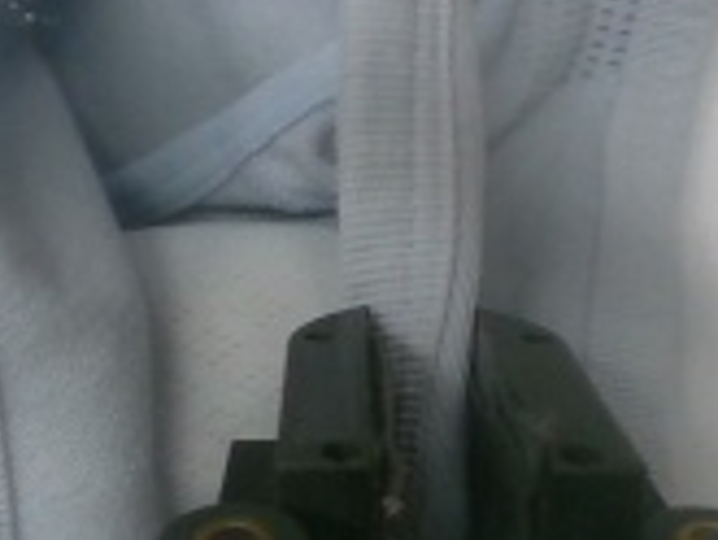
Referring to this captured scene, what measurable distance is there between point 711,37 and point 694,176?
1.17 inches

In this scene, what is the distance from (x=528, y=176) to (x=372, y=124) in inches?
2.33

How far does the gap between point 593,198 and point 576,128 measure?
14mm

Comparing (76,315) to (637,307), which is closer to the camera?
(76,315)

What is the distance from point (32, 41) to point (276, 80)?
1.58 inches

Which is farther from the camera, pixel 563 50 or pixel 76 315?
pixel 563 50

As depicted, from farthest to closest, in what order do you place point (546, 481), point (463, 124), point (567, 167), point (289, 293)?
point (567, 167), point (289, 293), point (463, 124), point (546, 481)

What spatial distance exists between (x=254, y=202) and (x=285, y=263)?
1.6 centimetres

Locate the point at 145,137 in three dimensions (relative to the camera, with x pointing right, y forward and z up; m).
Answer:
(-0.038, 0.167, 0.023)

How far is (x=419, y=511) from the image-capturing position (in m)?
0.096

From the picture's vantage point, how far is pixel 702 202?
6.80 inches

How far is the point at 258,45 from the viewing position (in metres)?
0.165

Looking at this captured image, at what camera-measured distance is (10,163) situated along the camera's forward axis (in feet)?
0.395

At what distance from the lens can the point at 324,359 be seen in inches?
3.75

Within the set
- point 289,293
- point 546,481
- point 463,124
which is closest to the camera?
point 546,481

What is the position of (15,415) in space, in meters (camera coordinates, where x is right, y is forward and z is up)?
(-0.039, 0.105, -0.017)

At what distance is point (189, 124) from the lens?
0.167 metres

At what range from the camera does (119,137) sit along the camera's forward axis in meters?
0.166

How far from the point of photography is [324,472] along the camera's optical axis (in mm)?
74

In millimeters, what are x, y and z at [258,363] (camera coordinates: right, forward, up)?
(-15, 138, -14)

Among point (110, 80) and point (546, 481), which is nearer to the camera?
point (546, 481)

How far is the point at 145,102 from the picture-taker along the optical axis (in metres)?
0.166
